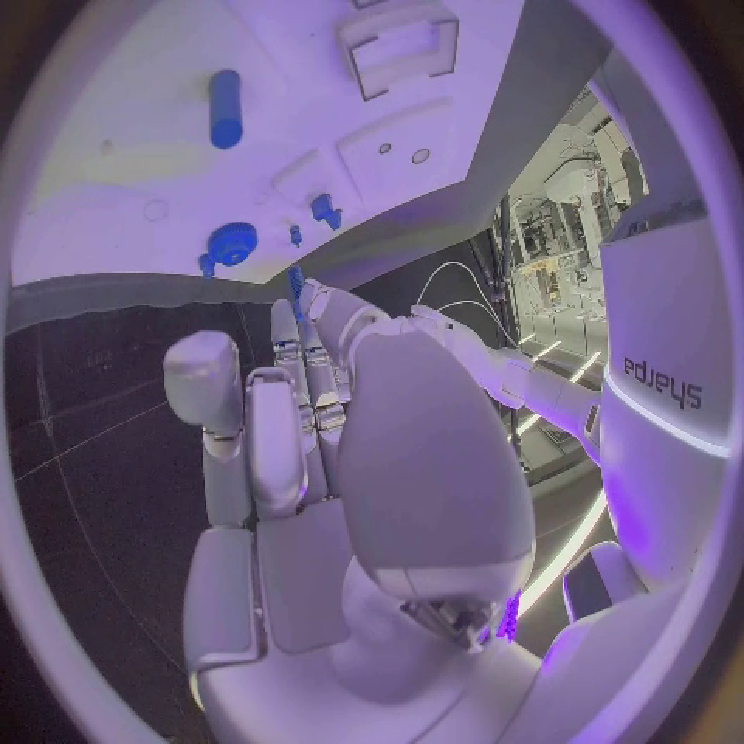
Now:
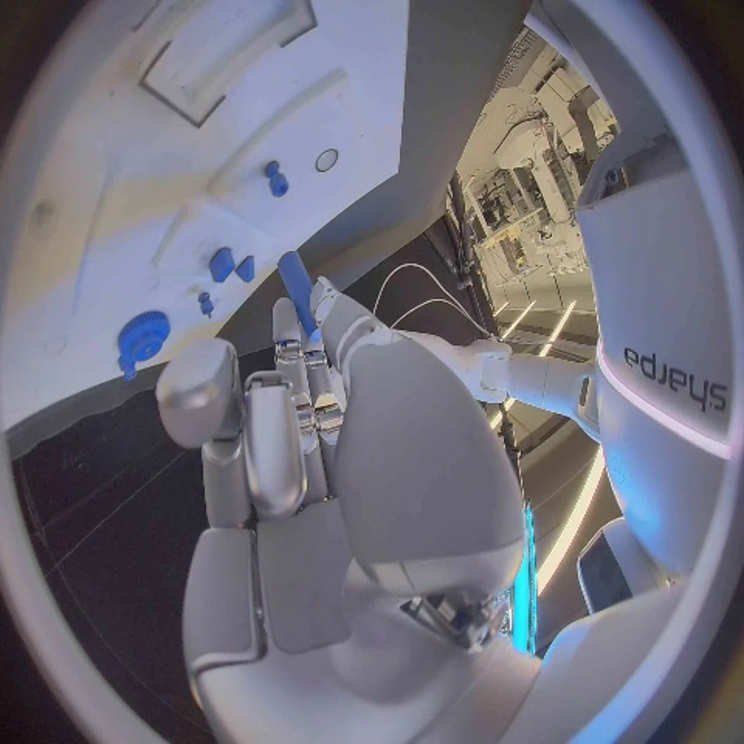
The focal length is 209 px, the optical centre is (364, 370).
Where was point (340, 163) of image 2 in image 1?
[428, 161]
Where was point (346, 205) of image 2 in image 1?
[419, 195]
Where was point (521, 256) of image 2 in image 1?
[555, 291]
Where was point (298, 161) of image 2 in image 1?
[402, 150]
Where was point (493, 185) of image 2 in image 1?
[539, 213]
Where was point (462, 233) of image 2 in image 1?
[503, 250]
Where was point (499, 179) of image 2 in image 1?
[545, 209]
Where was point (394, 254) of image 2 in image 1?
[441, 251]
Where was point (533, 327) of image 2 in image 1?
[555, 366]
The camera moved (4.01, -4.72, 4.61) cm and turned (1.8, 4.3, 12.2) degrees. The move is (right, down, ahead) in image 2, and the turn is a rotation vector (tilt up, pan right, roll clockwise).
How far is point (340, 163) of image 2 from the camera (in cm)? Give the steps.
Same point in image 1: (428, 161)
Lens distortion: too large to triangulate
Depth by eye ≈ 15.9 cm
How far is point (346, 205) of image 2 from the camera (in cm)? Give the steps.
Same point in image 1: (419, 195)
Lens distortion: too large to triangulate
Depth by eye ≈ 23.7 cm
